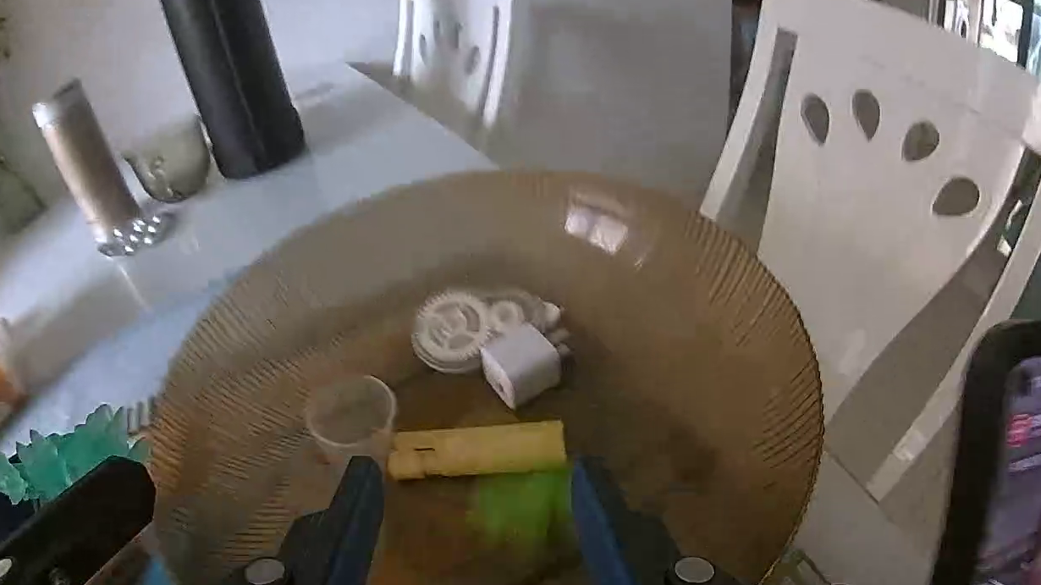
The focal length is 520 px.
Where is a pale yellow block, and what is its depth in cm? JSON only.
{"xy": [479, 450], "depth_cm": 22.8}
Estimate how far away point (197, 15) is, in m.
0.387
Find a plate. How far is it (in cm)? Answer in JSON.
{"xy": [746, 432], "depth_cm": 18.2}
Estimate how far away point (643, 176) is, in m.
1.405
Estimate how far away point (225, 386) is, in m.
0.231
